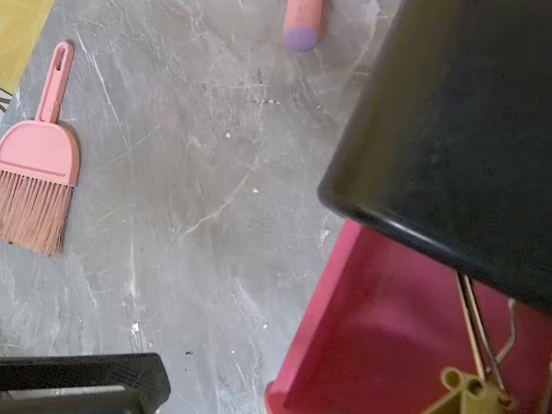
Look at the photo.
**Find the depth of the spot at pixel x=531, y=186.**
3.8 inches

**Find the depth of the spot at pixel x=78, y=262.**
15.0 inches

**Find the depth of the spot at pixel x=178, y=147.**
14.1 inches

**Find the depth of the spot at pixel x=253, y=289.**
12.4 inches

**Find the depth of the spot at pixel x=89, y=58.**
16.4 inches

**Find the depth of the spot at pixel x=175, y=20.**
15.0 inches

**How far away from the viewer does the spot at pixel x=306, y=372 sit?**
5.6 inches

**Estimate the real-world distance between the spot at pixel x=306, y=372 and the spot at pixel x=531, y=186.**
3.2 inches

